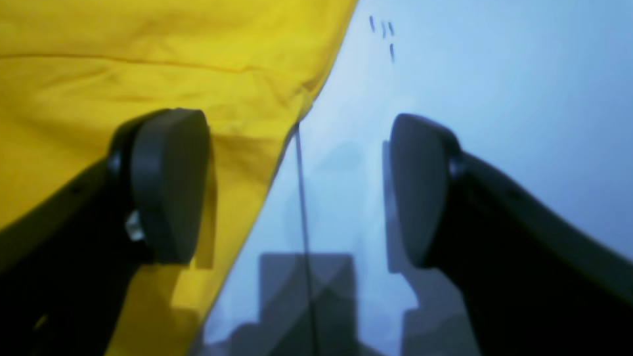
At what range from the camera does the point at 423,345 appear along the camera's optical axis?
135 millimetres

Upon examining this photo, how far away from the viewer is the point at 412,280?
0.439ft

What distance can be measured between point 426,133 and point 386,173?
47 millimetres

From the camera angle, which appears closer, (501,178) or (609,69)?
(501,178)

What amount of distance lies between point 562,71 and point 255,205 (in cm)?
12.0

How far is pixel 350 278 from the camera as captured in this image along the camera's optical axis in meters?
0.133

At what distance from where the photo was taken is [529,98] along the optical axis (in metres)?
0.132

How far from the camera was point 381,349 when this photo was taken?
0.135 metres

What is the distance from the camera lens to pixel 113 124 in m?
0.125

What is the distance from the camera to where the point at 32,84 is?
0.404 ft

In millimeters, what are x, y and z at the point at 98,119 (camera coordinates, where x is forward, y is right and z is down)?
(124, -78, -21)

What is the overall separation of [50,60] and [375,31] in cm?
11.8

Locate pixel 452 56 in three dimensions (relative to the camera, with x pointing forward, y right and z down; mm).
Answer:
(130, 49, -44)

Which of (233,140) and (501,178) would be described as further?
(233,140)

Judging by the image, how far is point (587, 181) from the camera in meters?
0.134

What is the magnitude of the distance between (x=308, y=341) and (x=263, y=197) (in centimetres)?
5.5

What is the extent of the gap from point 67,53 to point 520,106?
6.47 inches

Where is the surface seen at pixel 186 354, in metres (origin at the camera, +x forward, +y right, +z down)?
(0.130, -0.048, 0.064)

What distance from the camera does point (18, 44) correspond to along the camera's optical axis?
0.122 metres

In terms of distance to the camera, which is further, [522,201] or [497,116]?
[497,116]

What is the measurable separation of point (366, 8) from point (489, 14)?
4.4 cm
